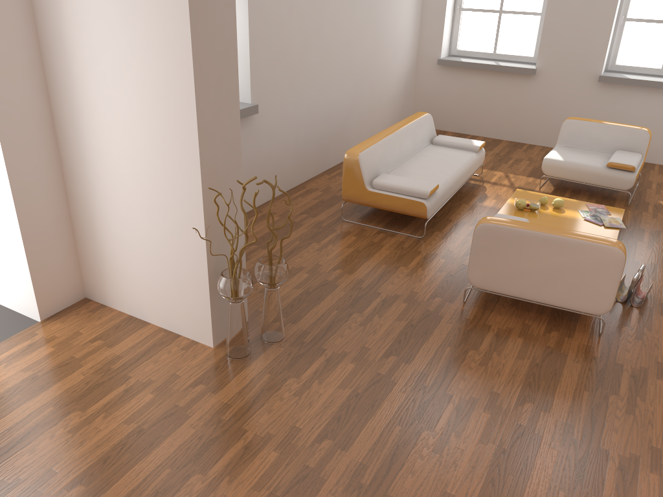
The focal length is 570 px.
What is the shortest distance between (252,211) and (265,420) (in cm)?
282

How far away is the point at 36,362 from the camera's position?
3.31 metres

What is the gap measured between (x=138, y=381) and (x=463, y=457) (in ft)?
5.83

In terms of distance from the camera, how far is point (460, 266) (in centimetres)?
455

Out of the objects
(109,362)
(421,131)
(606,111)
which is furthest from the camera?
(606,111)

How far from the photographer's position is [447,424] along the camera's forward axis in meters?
2.96

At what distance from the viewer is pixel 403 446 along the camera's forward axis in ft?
9.22

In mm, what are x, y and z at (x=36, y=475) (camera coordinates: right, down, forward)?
(-1325, 1023, 2580)

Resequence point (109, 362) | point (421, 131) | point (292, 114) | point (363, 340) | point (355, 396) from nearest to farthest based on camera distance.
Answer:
point (355, 396) → point (109, 362) → point (363, 340) → point (292, 114) → point (421, 131)

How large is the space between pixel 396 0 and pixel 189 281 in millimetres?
5307

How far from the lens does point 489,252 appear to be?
3.76m

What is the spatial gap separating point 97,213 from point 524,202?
362 cm

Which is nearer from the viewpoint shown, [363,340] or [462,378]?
[462,378]

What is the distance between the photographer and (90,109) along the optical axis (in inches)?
127

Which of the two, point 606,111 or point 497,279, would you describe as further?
point 606,111

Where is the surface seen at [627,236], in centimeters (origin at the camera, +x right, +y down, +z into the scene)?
(267, -11, 518)

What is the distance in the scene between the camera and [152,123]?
3.03 m

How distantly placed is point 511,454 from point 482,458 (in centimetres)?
15

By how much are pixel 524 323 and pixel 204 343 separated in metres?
2.08

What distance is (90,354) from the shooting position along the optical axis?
3389mm

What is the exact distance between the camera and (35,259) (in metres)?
3.54

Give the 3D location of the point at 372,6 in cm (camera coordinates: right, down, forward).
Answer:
(48, -281, 665)

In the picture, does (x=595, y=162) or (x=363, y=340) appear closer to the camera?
(x=363, y=340)
